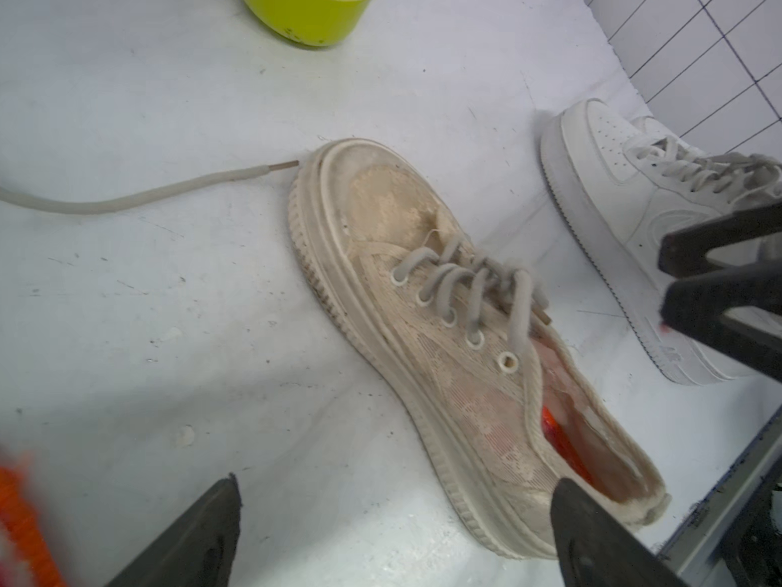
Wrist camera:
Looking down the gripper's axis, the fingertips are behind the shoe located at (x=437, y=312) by 7cm.
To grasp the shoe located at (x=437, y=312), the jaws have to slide right.
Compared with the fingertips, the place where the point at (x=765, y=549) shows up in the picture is lower.
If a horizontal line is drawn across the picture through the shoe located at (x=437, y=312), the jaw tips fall below it.
